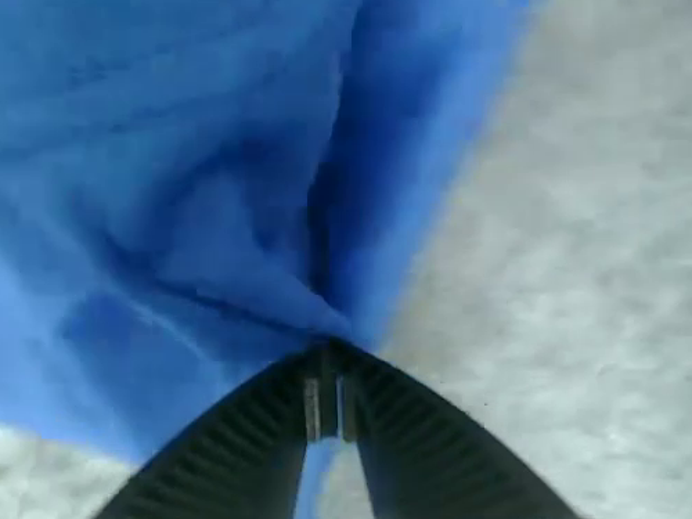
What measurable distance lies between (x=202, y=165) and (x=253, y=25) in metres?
0.030

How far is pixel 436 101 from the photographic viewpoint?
131mm

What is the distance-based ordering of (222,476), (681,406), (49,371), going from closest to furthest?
(222,476) < (49,371) < (681,406)

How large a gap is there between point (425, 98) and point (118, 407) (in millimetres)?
98

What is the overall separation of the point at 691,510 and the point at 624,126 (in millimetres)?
135

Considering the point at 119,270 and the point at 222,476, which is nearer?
the point at 222,476

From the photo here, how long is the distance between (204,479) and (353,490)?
11.5 cm

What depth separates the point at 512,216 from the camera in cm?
15.6

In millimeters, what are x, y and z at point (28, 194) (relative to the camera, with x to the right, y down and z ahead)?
(-64, -13, 129)

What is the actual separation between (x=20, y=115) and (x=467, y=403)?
135 mm

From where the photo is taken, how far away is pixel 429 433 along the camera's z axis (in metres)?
0.101

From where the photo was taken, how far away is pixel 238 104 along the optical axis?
0.421 feet

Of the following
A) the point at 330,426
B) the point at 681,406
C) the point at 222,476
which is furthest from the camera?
the point at 681,406

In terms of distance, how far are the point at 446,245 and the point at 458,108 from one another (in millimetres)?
40

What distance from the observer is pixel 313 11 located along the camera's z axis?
0.125m

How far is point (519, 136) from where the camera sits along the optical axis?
0.147m

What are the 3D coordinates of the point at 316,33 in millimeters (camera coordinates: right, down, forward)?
(-6, -46, 127)

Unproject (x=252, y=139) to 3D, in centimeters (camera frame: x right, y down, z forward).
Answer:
(-2.0, -2.6, 13.4)

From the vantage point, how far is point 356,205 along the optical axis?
0.454 ft

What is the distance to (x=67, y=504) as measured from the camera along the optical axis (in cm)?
20.2

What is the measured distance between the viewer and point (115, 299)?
0.137m

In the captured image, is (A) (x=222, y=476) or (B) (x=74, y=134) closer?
(A) (x=222, y=476)
